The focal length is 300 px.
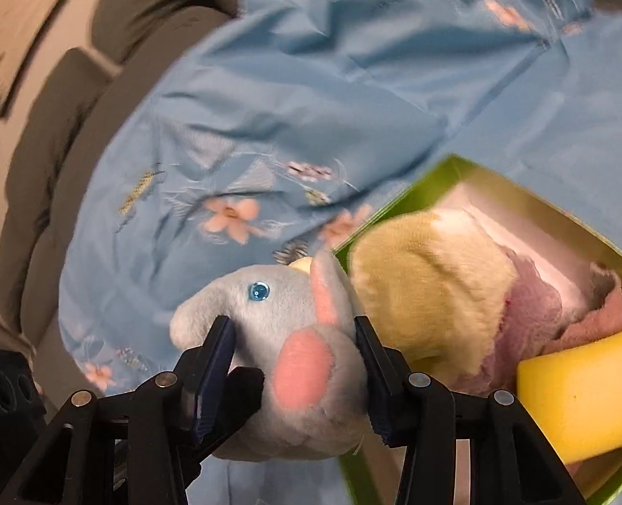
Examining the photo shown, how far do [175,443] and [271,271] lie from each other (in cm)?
8.1

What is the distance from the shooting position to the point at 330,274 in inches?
4.73

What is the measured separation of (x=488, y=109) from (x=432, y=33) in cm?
13.0

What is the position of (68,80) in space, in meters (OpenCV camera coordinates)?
(-0.637, -0.460, 0.495)

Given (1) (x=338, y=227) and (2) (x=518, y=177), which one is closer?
(2) (x=518, y=177)

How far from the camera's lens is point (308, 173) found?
384mm

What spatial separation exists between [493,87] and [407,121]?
158 millimetres

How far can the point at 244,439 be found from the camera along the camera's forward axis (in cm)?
9.7

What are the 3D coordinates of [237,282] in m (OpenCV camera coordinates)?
(-0.032, 0.013, 0.128)

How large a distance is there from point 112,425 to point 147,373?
690 mm

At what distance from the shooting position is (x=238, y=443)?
9.9 cm

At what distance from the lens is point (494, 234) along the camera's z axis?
0.241 m

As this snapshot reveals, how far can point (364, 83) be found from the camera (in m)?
0.374

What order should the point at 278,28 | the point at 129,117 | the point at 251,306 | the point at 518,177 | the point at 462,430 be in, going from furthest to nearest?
1. the point at 129,117
2. the point at 278,28
3. the point at 518,177
4. the point at 251,306
5. the point at 462,430

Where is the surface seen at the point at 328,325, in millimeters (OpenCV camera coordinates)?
(7, 27, 108)

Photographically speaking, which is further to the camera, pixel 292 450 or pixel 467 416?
pixel 292 450

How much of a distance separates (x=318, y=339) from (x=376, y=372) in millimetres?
23

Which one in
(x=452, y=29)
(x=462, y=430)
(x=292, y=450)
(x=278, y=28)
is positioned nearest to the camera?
(x=462, y=430)

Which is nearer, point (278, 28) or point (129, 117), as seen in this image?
point (278, 28)

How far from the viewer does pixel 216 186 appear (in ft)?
1.260

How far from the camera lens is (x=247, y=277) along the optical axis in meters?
0.128

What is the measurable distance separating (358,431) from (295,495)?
0.204 metres

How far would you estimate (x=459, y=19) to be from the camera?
278 mm
